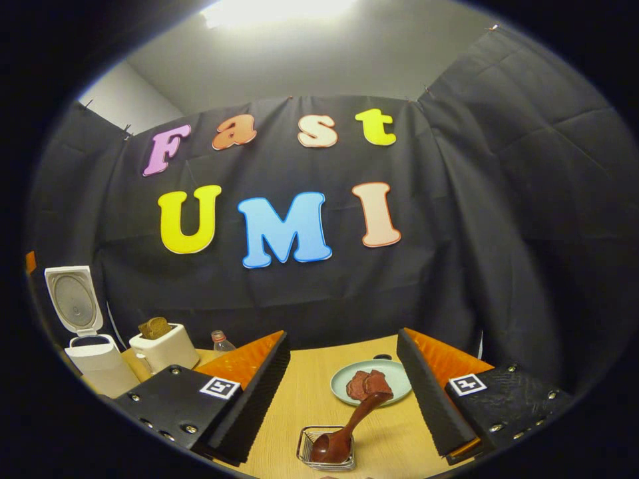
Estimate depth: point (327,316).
It's roughly 770 mm from the lens.
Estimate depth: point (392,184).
It's roughly 878 mm from the lens.
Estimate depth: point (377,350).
It's roughly 561 mm from the lens.
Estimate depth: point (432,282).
It's roughly 770 mm from the lens.
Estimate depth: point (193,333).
It's roughly 761 mm from the lens.
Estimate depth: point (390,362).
It's roughly 438 mm from the lens.
